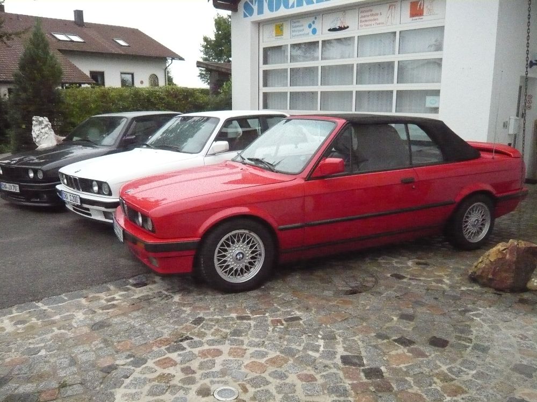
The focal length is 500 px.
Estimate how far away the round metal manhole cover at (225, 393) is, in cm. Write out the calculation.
Opposite edges: (213, 393), (238, 393)
Real size ≈ 16.0 cm
Size in the image = 238 - 213 = 25 px
Depth = focal length × real size / size in the image = 500 × 16.0 / 25 = 320.0 cm
